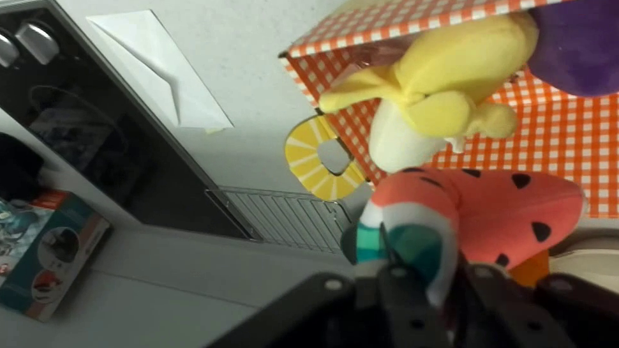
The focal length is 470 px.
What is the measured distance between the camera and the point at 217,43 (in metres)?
0.45

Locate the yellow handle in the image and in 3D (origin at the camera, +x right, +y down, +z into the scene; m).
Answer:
(303, 154), at (-0.004, -0.014, 0.341)

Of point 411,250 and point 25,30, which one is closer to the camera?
point 411,250

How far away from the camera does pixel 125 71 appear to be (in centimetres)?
54.1

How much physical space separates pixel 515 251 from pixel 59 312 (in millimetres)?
1036

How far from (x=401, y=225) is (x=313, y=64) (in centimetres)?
19.0

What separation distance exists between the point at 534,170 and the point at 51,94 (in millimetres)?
603

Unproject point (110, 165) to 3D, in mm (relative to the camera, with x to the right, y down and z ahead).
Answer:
(-320, -14, 766)

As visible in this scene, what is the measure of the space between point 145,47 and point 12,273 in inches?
24.38

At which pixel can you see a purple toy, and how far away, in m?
(597,43), 0.236 m

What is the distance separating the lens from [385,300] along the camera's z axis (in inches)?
4.29

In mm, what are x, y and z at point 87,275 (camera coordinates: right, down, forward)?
(-469, 216, 1000)

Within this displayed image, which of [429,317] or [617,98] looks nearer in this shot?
[429,317]

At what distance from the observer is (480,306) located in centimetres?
10.8

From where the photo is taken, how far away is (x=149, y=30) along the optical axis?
0.47m

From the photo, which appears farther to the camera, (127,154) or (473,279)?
(127,154)

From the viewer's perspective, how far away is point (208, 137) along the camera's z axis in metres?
0.59

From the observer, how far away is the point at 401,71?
284 mm

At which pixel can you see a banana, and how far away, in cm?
[467,59], 25.3 cm

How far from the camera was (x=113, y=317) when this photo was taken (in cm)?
92.0
